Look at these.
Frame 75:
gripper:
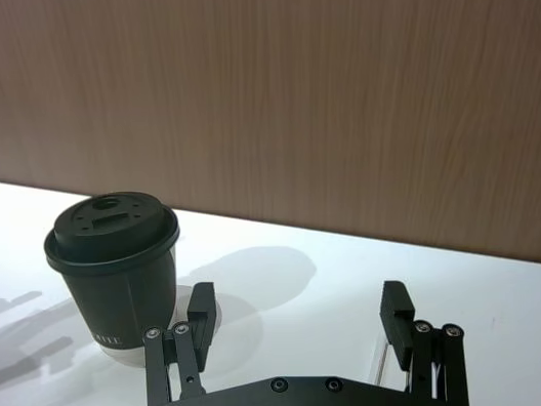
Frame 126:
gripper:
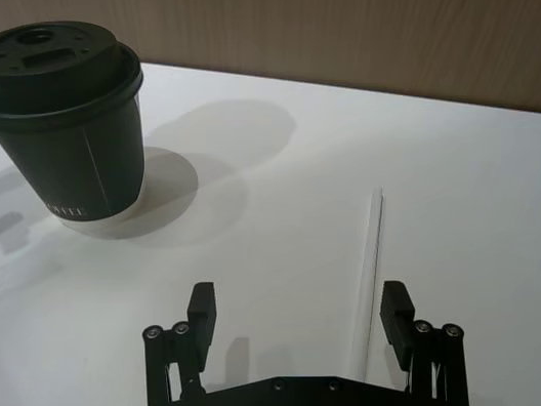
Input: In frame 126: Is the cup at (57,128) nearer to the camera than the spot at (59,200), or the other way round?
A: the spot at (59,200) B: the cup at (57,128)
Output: B: the cup at (57,128)
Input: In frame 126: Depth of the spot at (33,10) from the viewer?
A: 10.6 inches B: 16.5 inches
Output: B: 16.5 inches
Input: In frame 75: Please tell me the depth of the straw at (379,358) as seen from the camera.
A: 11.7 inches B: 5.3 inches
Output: A: 11.7 inches
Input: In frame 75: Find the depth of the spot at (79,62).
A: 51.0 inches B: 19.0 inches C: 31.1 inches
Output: B: 19.0 inches
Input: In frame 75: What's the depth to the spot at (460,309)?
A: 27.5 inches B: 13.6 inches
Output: B: 13.6 inches
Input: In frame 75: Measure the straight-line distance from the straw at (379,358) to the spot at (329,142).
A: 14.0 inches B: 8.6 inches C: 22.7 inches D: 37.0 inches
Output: B: 8.6 inches
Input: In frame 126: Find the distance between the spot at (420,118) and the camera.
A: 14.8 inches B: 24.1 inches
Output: A: 14.8 inches
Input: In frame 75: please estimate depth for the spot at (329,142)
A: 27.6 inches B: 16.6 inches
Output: B: 16.6 inches
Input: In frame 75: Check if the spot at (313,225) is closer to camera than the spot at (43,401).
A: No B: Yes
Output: A: No
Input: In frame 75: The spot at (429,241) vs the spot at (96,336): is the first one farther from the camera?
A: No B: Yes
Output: B: Yes
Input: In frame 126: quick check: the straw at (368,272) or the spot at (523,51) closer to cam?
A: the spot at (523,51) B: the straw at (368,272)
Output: B: the straw at (368,272)
